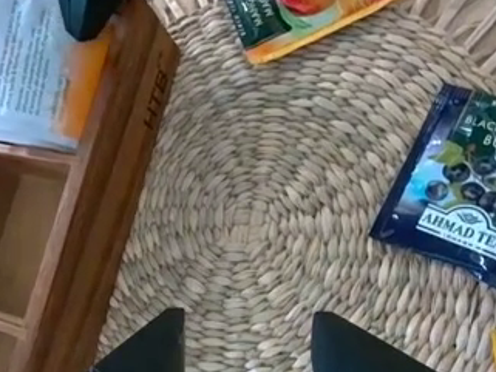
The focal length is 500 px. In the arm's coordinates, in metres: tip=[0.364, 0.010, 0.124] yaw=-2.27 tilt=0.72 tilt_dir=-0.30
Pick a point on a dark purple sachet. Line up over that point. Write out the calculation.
Dark purple sachet: pixel (495, 192)
Where the gripper would land: (321, 371)
Gap right in the image ≈ 0.073 m
Gap up in the image ≈ 0.065 m
Image right, in the arm's axes = (cos(yaw), sin(yaw)) = (cos(-2.27), sin(-2.27)) = (-0.644, -0.765)
Image up, in the arm's axes = (-sin(yaw), cos(yaw)) = (0.765, -0.644)
Move = gap right × image right + gap up × image up = 0.073 × (-0.644, -0.765) + 0.065 × (0.765, -0.644) = (0.003, -0.098) m
Goal = tip + move = (0.364, 0.010) + (0.003, -0.098) = (0.367, -0.088) m
Length of the move = √(0.003² + (-0.098)²) = 0.098 m
Already lined up (within 0.02 m)? 0.098 ≥ 0.02, so no
